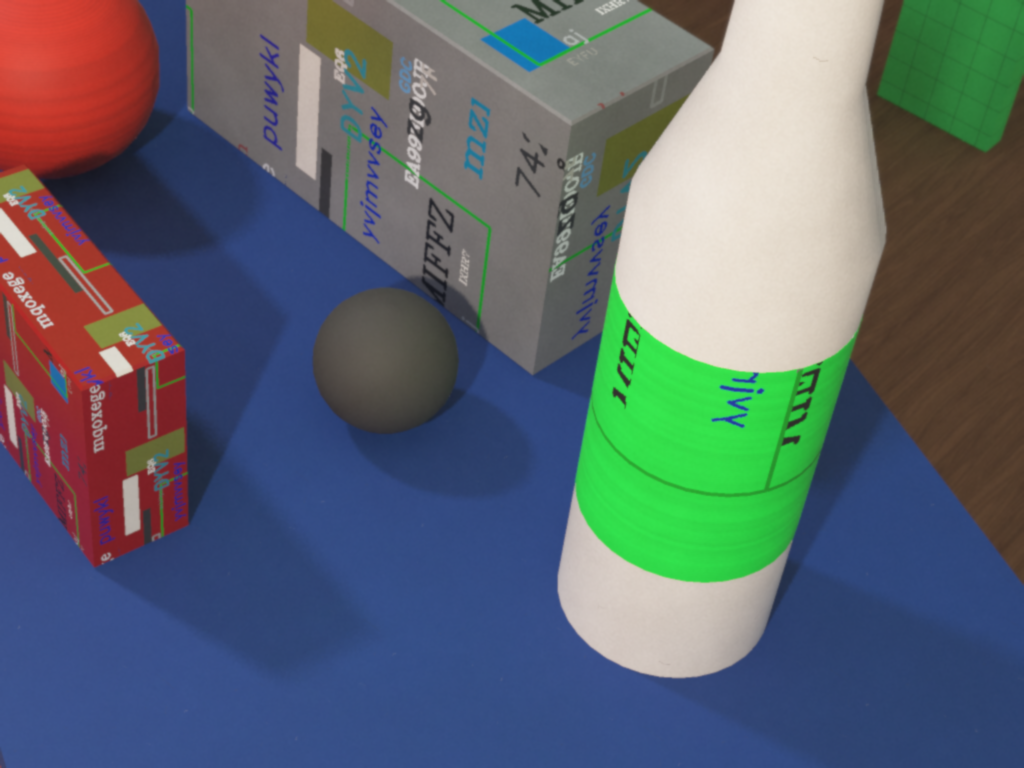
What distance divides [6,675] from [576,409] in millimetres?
189

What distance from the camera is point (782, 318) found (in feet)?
1.412

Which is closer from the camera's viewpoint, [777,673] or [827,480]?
[777,673]

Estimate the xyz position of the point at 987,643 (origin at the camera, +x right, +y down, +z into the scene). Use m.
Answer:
(0.133, 0.073, 0.541)

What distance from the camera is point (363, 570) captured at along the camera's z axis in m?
0.537

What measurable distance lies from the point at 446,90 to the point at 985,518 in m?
1.642

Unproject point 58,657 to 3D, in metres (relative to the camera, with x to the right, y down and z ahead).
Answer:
(-0.119, 0.071, 0.505)

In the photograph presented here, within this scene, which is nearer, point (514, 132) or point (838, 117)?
point (838, 117)

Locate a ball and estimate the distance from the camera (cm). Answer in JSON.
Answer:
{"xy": [385, 360], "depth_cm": 54.5}

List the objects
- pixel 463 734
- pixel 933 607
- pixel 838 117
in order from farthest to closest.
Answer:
pixel 933 607, pixel 463 734, pixel 838 117

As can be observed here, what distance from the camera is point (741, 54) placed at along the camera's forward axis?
40.7cm

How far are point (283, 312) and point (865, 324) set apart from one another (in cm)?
177.2

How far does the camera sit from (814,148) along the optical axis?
0.412 meters

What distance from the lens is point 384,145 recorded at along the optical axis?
1.970 ft

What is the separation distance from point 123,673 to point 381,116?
0.630 ft

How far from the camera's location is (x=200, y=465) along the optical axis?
21.99 inches

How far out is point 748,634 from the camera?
0.521m

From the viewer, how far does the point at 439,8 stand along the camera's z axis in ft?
1.854
